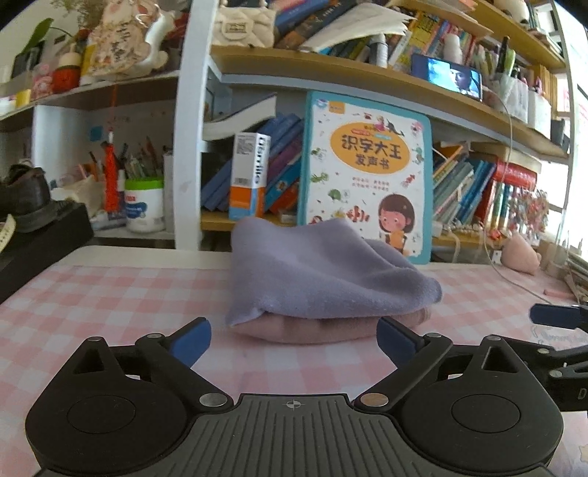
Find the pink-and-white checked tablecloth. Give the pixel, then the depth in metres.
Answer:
[121,293], 0.270 metres

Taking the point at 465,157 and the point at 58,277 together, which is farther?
the point at 465,157

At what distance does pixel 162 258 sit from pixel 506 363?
41.2 centimetres

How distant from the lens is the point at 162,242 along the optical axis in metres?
0.48

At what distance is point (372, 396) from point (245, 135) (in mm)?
411

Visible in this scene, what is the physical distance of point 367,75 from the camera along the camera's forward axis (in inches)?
15.21

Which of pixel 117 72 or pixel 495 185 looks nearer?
pixel 117 72

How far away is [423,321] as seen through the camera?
255 millimetres

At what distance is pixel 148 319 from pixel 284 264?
0.14 meters

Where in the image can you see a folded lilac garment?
(323,271)

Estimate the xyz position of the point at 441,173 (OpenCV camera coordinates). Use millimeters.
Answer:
(313, -171, 509)

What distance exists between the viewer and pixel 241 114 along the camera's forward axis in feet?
1.30

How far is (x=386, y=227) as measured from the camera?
1.442 feet

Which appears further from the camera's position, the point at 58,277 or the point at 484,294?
the point at 484,294

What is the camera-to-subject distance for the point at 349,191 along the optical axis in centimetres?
42.9

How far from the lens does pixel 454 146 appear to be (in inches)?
19.41

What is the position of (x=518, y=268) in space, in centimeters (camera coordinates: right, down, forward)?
(49.1, 3.4, 45.4)

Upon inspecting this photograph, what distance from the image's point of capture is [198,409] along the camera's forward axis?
0.183 ft

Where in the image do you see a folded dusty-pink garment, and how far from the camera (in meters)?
(323, 328), 0.225 meters

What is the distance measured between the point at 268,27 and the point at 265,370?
47.0cm
